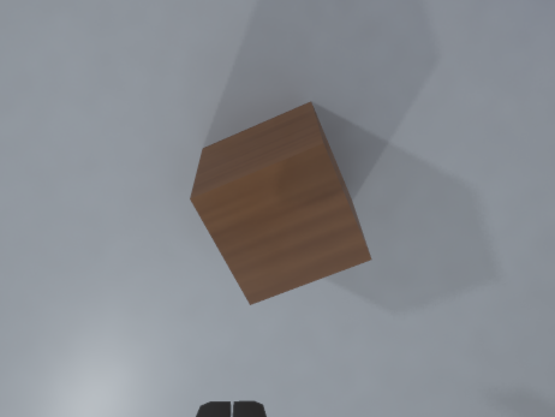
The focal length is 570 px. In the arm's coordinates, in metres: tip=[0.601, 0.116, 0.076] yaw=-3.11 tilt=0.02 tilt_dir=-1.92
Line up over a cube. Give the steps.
Cube: pixel (278, 206)
Where the gripper would land: (240, 257)
Error right in the image ≈ 0.013 m
Error up in the image ≈ 0.041 m
Image right, in the arm's axes = (cos(yaw), sin(yaw)) = (cos(-3.11), sin(-3.11)) = (-1.000, -0.032)
Image up, in the arm's axes = (-sin(yaw), cos(yaw)) = (0.032, -1.000)
Move = error right × image right + error up × image up = 0.013 × (-1.000, -0.032) + 0.041 × (0.032, -1.000) = (-0.012, -0.041) m
New position = tip + move = (0.601, 0.116) + (-0.012, -0.041) = (0.589, 0.075) m
Distance to move = √((-0.012)² + (-0.041)²) = 0.043 m
Lined up already (within 0.02 m)? 0.043 ≥ 0.02, so no
